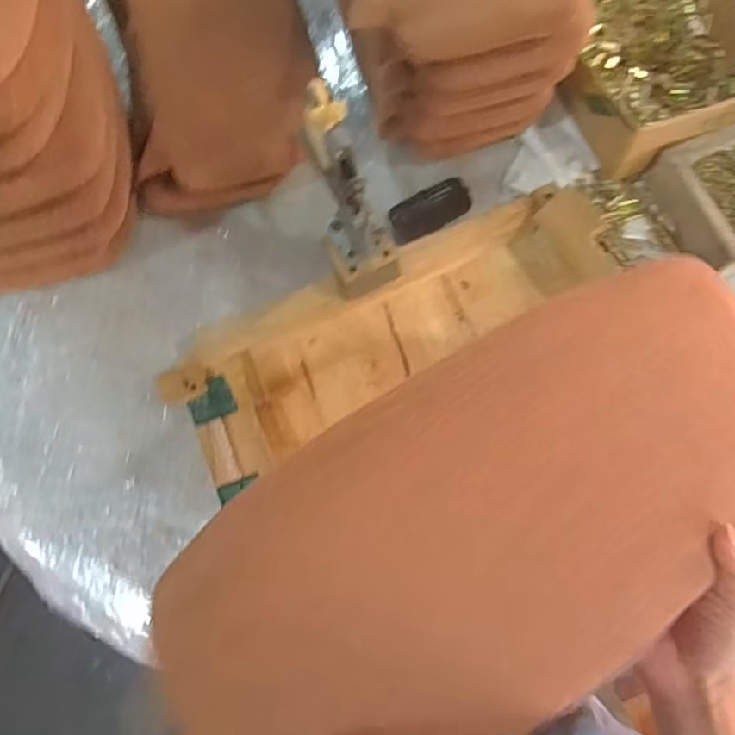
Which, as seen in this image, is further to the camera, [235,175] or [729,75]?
[729,75]

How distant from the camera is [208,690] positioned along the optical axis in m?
0.32

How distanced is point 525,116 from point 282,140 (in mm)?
303

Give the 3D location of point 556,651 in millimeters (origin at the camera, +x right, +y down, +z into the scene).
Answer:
(106, 158, 336)

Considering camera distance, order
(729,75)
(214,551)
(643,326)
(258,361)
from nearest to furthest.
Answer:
(214,551)
(643,326)
(258,361)
(729,75)

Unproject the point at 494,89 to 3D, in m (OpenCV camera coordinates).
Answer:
(0.144, -0.317, 0.656)

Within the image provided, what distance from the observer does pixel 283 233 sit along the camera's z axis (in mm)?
817

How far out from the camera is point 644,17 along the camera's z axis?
2.661 feet

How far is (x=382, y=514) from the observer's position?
33.1 cm

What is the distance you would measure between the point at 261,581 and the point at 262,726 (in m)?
0.07

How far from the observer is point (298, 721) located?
0.32m

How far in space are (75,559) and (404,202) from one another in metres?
0.59

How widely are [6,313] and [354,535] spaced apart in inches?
26.12

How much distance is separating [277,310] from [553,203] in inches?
14.11

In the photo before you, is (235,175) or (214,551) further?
(235,175)

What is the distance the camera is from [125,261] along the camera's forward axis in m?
0.80

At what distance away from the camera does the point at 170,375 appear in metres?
0.68

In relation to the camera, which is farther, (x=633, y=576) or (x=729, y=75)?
(x=729, y=75)

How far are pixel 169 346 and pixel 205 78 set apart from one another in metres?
0.34

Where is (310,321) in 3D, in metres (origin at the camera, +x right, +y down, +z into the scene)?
(-0.069, -0.057, 0.733)

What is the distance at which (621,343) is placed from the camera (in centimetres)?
36.6

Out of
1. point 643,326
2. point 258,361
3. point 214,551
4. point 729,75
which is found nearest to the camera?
point 214,551

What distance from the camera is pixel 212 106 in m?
0.73
